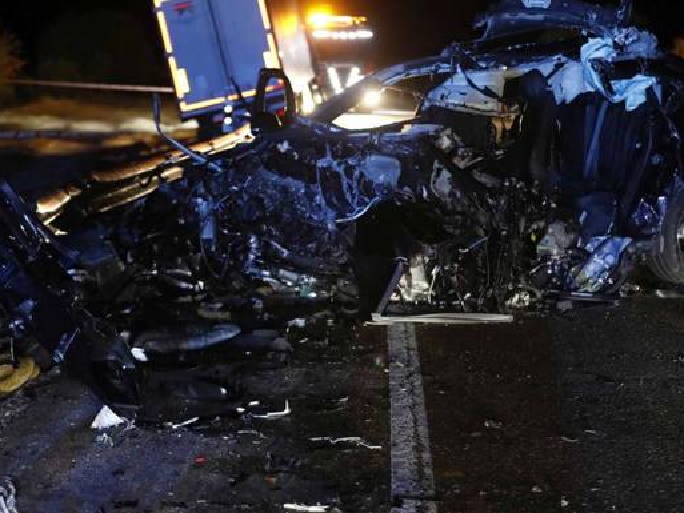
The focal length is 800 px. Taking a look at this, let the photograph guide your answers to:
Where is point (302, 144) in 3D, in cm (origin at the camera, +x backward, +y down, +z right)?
(-587, -82, -29)

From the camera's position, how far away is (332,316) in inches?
218

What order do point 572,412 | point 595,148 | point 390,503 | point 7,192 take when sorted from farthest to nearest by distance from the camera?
1. point 595,148
2. point 7,192
3. point 572,412
4. point 390,503

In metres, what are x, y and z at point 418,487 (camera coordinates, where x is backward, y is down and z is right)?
(-3.45, 0.99, 0.33)

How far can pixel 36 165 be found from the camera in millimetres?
11941

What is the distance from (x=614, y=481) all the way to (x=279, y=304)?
3.00 metres

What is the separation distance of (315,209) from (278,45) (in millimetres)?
7490

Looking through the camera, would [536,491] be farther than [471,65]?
No

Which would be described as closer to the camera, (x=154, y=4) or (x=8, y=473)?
(x=8, y=473)

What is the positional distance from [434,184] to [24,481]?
10.4 ft

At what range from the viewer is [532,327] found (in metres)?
5.25

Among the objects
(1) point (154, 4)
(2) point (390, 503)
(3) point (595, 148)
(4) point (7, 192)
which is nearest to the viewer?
(2) point (390, 503)

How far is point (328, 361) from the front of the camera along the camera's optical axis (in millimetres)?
4849

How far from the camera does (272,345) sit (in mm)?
5065

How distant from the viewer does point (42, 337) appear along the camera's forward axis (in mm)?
4362

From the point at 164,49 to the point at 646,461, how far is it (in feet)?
36.2

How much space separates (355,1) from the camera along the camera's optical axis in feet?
113

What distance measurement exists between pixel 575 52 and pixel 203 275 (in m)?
3.23

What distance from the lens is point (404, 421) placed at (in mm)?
4031

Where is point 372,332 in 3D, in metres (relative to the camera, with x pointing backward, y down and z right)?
(-5.28, 0.50, 0.20)

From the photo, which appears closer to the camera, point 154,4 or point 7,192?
point 7,192

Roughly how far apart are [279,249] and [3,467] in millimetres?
2572

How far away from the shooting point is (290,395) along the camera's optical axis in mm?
4407
